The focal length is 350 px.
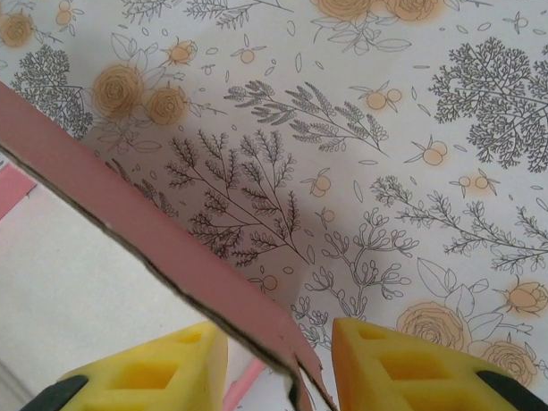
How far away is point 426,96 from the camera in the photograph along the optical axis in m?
0.208

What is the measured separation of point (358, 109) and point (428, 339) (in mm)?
141

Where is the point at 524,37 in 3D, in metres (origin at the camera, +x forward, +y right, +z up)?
(0.200, 0.146, 0.098)

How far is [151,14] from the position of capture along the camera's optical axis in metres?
0.248

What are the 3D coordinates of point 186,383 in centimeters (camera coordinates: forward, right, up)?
(6.1, -1.5, -3.1)

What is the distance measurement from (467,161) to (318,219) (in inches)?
3.66

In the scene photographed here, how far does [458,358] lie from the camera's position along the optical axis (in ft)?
0.224

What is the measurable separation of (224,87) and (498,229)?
7.42 inches

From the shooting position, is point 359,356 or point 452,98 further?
point 452,98

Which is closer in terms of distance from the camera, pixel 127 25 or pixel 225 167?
pixel 225 167

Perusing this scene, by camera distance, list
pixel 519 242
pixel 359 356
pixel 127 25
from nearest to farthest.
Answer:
pixel 359 356 → pixel 519 242 → pixel 127 25

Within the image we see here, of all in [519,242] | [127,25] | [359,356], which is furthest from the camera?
[127,25]

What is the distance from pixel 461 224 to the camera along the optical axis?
199 millimetres

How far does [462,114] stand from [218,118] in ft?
0.495

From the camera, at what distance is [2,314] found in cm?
23.8

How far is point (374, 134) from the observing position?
0.212m

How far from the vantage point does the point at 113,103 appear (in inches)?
9.77

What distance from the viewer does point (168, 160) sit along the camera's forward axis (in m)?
0.237

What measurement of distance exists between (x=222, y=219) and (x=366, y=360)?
0.168m

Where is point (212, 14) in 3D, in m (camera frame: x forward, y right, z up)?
(0.239, -0.043, 0.132)

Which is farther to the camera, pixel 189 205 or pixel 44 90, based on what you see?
pixel 44 90

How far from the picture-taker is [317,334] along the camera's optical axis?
0.209 meters

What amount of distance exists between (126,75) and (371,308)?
0.228 metres
